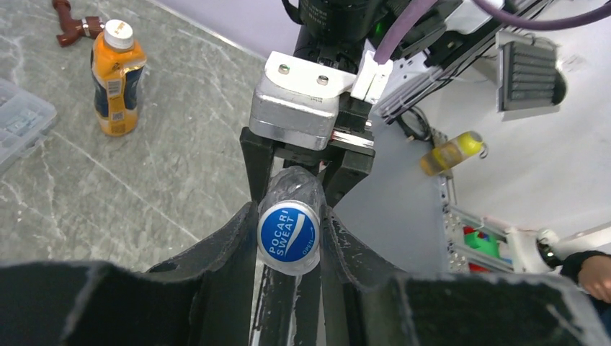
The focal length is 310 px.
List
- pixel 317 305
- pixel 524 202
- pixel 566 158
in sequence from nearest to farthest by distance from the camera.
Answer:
pixel 317 305, pixel 566 158, pixel 524 202

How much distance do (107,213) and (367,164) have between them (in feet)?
1.453

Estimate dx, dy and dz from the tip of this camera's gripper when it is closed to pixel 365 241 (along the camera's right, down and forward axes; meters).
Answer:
(0.146, 0.134, 0.564)

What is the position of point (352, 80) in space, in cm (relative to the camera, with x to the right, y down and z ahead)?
(2.6, -5.0, 16.6)

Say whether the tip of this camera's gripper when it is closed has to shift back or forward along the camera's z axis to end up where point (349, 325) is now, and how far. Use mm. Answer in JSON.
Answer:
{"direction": "back", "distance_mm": 93}

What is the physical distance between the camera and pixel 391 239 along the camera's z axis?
29.76 inches

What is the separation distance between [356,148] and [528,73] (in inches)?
29.84

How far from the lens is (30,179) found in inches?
17.58

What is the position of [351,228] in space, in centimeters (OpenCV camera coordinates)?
(10.6, 12.2, 70.7)

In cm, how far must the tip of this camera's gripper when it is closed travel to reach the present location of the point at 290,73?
6.9

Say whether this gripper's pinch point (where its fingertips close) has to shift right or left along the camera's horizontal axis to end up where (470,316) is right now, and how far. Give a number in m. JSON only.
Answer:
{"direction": "right", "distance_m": 0.023}

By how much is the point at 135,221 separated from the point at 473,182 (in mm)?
1671

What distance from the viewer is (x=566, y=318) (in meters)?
0.031

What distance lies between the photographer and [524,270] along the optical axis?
0.918m

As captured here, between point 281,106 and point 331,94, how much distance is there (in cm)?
2.7

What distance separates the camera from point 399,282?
33mm

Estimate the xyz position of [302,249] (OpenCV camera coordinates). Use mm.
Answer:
(-1, 33, 138)

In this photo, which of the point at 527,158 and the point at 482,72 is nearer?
the point at 482,72

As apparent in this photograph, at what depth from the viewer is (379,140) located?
2.957 ft

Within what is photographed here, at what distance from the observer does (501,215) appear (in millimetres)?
1960

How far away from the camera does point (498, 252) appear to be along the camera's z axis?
959mm

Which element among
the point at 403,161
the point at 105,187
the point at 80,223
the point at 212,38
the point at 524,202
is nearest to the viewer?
the point at 80,223

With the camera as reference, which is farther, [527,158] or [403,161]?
[527,158]

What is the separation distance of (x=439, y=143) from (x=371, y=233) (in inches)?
19.72

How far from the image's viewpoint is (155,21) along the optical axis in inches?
26.75

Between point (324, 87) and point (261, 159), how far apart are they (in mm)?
81

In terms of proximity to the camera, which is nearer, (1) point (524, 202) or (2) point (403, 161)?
(2) point (403, 161)
